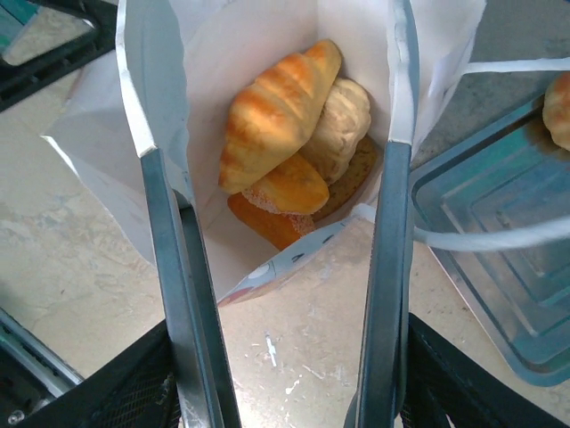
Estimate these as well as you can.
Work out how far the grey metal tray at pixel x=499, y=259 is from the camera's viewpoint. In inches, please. 15.1 inches
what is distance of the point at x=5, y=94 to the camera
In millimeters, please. 146 millimeters
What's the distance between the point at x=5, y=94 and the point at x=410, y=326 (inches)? 7.0 inches
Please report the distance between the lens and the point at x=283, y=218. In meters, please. 0.349 meters
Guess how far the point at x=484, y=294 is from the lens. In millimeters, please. 377 millimeters
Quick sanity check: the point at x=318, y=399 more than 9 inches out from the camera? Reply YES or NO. YES
